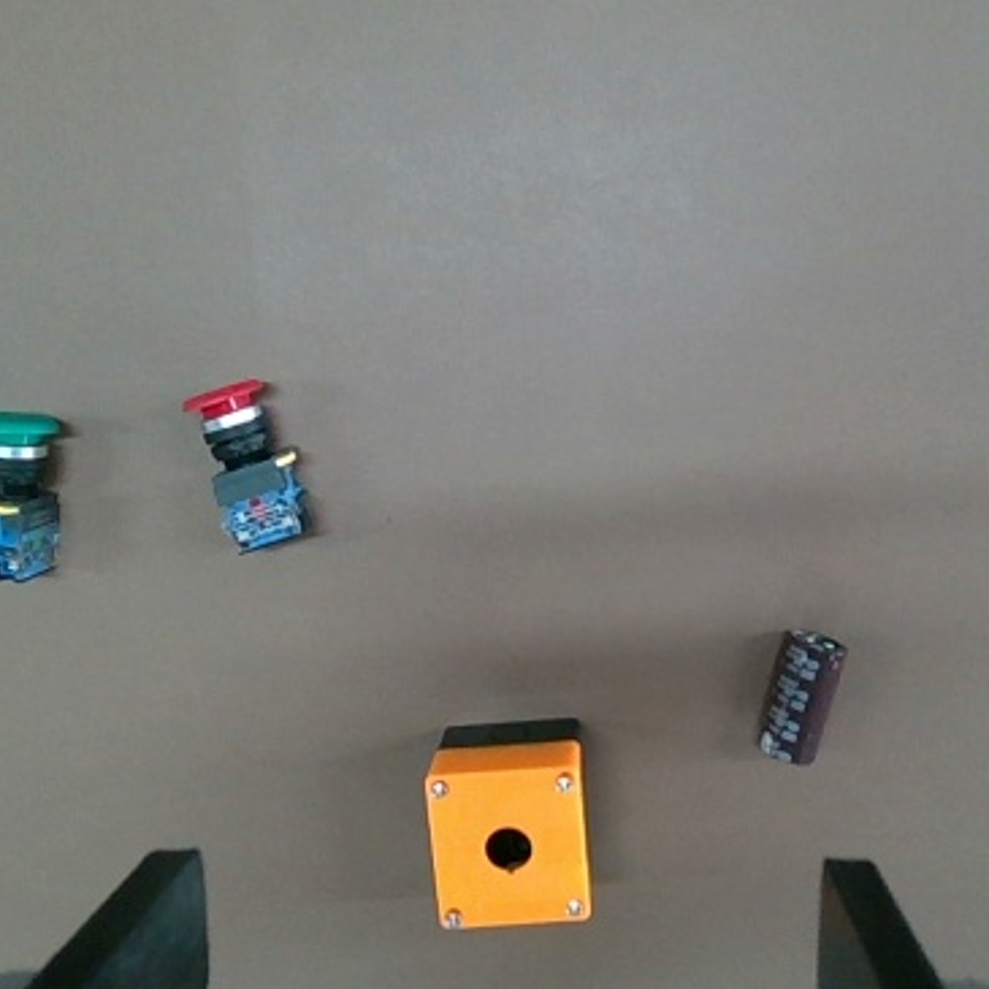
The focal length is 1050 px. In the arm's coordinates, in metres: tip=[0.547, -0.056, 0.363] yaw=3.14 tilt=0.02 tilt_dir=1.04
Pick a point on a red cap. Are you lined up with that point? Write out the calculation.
Red cap: pixel (234, 396)
Going straight down, the gripper lands at: (570, 523)
Gap right in the picture ~ -0.157 m
Gap up in the picture ~ 0.067 m
Picture right, in the arm's axes = (cos(yaw), sin(yaw)) = (cos(3.14), sin(3.14)) = (-1.000, 0.002)
Picture up, in the arm's axes = (-sin(yaw), cos(yaw)) = (-0.002, -1.000)
Move = gap right * picture right + gap up * picture up = -0.157 * (-1.000, 0.002) + 0.067 * (-0.002, -1.000) = (0.157, -0.067) m
Target = tip + move = (0.547, -0.056) + (0.157, -0.067) = (0.704, -0.123) m
Distance to move = sqrt(0.157**2 + (-0.067)**2) = 0.171 m
Lined up (within 0.02 m)? 0.171 >= 0.02, so no
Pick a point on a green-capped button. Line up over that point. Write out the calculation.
Green-capped button: pixel (4, 429)
Going straight down, the gripper lands at: (570, 523)
Gap right in the picture ~ -0.265 m
Gap up in the picture ~ 0.055 m
Picture right, in the arm's axes = (cos(yaw), sin(yaw)) = (cos(3.14), sin(3.14)) = (-1.000, 0.002)
Picture up, in the arm's axes = (-sin(yaw), cos(yaw)) = (-0.002, -1.000)
Move = gap right * picture right + gap up * picture up = -0.265 * (-1.000, 0.002) + 0.055 * (-0.002, -1.000) = (0.265, -0.056) m
Target = tip + move = (0.547, -0.056) + (0.265, -0.056) = (0.812, -0.112) m
Distance to move = sqrt(0.265**2 + (-0.056)**2) = 0.271 m
Already lined up (within 0.02 m)? 0.271 >= 0.02, so no
